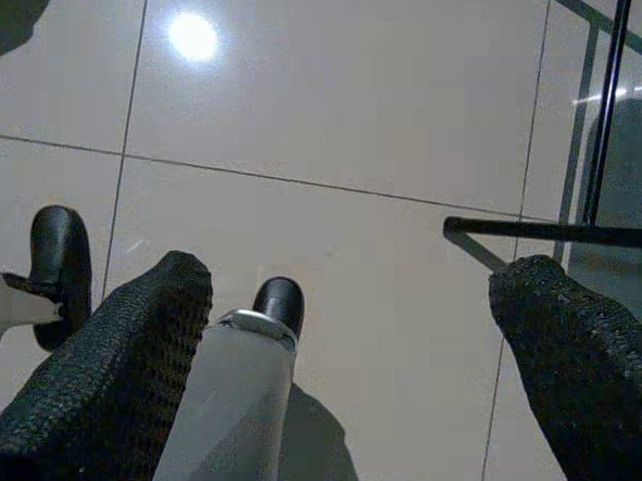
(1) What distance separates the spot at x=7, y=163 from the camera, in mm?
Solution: 579 millimeters.
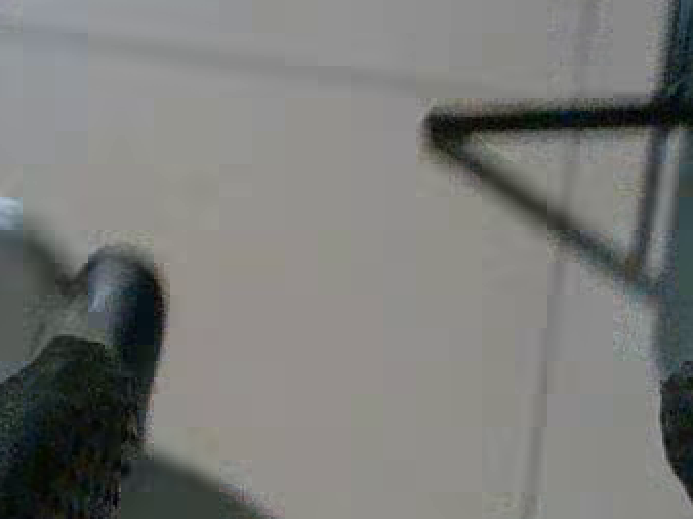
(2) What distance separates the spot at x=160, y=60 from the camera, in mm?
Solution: 607 millimeters.
